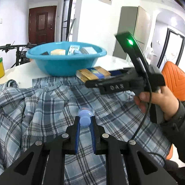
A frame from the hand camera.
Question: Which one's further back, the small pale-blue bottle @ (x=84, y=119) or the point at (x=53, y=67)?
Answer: The point at (x=53, y=67)

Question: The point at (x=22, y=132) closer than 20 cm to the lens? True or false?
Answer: True

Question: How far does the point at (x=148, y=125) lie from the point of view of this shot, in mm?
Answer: Approx. 189 mm

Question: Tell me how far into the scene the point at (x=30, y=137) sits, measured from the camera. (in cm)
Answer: Approx. 10.6 cm

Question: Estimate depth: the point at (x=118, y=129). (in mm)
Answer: Approx. 178 mm

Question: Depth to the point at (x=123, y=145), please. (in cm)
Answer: Approx. 6.4 cm

